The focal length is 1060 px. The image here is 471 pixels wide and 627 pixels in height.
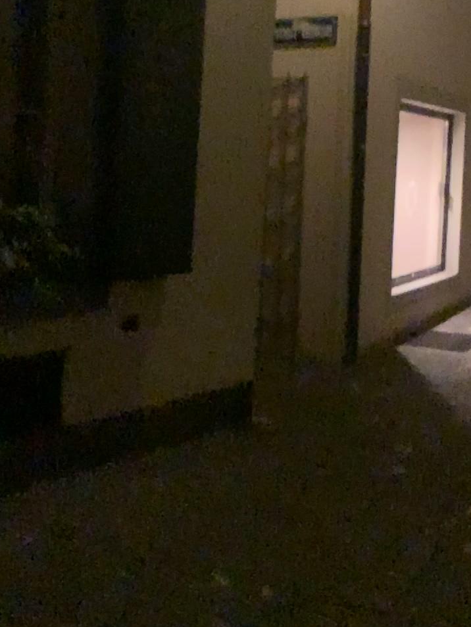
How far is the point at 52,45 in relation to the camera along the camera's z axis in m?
4.72

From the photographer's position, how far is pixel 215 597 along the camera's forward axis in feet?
12.6

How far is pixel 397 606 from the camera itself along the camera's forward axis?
3.85 m

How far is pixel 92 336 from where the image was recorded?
499 centimetres

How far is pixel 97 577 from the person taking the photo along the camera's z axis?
390 centimetres

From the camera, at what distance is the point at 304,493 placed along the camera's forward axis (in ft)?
15.9

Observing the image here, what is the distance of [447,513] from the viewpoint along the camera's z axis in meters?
4.70
